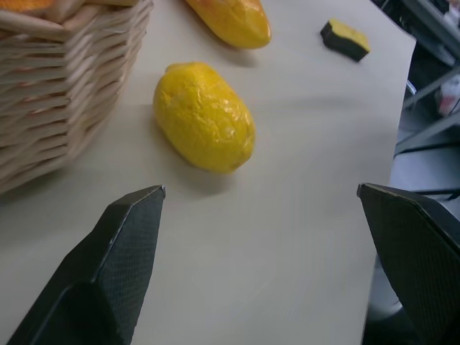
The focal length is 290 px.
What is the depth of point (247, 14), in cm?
24.6
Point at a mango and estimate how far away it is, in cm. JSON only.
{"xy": [238, 21], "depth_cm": 24.8}
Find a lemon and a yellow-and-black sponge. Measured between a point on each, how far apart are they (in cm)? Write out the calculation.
Lemon: at (202, 116), depth ≈ 16.5 cm
Yellow-and-black sponge: at (341, 37), depth ≈ 39.3 cm
Offset across the image ≈ 23.3 cm
Depth offset = 39.3 − 16.5 = 22.8 cm
Total distance = √(offset across the image² + depth offset²) = √(23.3² + 22.8²) = 32.6 cm
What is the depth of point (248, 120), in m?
0.18
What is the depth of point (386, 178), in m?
0.30
